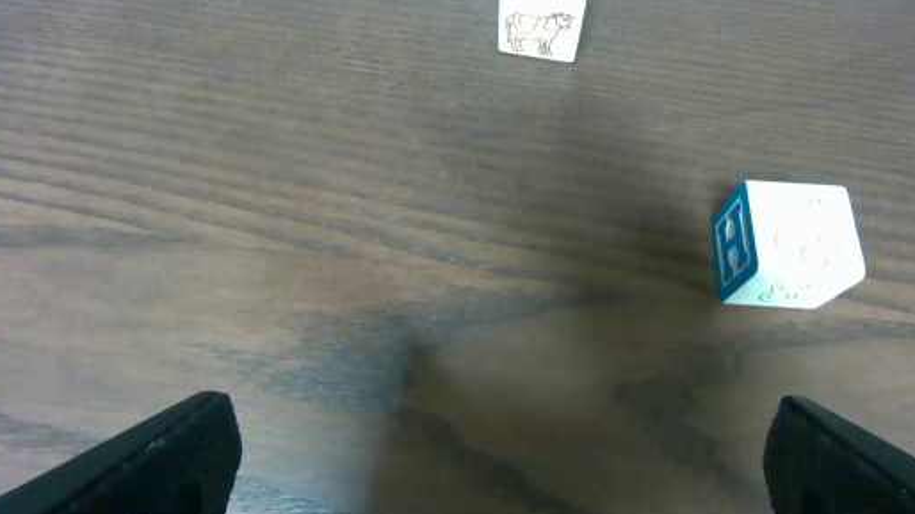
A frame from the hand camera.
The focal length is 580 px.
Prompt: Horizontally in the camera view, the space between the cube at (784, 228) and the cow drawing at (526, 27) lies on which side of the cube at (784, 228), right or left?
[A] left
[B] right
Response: A

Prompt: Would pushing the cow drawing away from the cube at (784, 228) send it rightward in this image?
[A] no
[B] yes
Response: A

